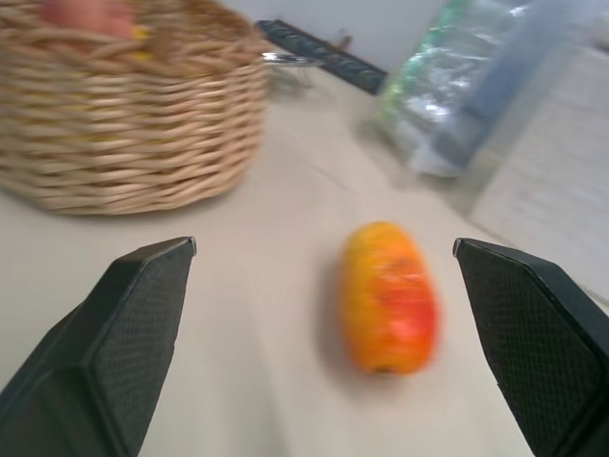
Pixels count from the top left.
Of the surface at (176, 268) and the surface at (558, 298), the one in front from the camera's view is the surface at (558, 298).
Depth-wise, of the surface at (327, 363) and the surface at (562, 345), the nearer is the surface at (562, 345).
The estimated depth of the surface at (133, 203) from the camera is two hundred five millimetres.
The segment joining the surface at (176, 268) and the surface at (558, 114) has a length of three hundred sixty-eight millimetres.
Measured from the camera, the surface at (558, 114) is three hundred thirty-three millimetres away.
